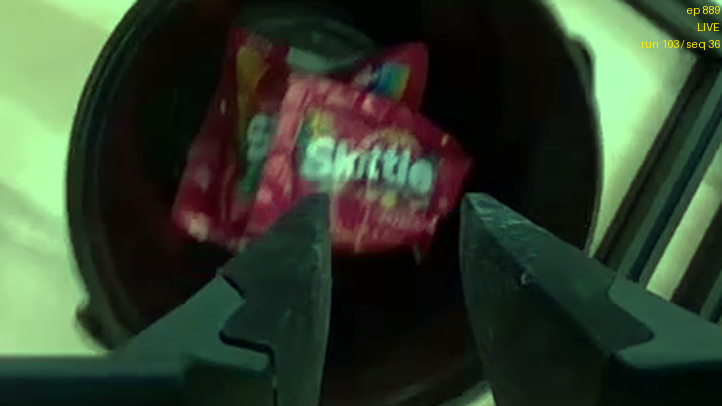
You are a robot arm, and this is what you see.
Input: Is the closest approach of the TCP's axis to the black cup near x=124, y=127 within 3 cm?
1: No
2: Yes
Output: 1: No
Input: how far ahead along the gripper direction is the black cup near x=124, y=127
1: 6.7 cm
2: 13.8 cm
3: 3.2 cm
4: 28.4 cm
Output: 1: 6.7 cm
